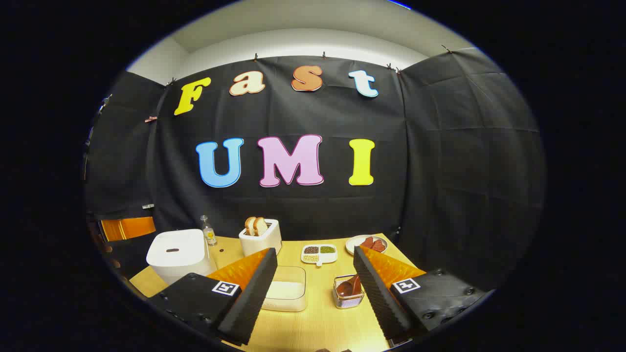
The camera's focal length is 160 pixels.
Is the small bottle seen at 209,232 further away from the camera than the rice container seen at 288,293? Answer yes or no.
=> Yes
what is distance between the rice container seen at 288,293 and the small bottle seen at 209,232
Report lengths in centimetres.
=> ~52.9 cm
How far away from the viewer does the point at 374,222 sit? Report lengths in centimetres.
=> ~94.8 cm
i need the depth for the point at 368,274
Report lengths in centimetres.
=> ~9.0 cm
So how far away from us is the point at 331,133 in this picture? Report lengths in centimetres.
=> ~86.4 cm
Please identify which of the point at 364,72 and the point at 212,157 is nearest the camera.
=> The point at 212,157
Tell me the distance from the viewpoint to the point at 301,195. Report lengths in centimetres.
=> ~86.1 cm
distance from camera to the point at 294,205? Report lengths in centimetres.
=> ~86.0 cm
